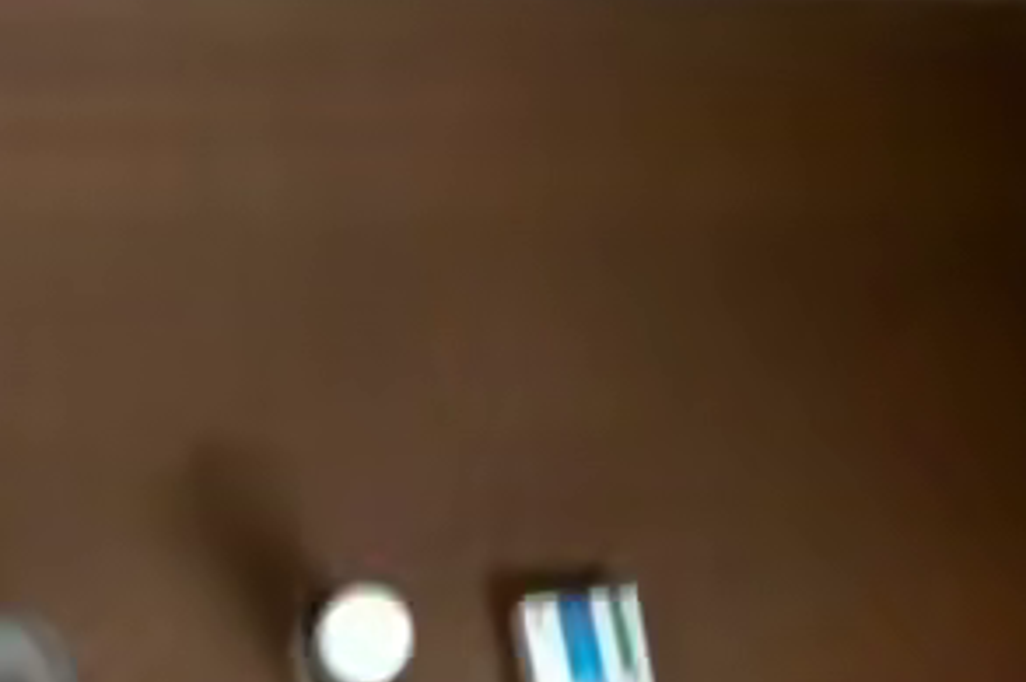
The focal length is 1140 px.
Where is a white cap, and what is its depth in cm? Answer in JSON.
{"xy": [362, 634], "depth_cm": 36.4}
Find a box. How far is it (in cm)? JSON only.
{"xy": [579, 634], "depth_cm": 46.2}
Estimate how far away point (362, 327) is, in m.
0.52
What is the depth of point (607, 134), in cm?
57.6
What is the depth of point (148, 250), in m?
0.52
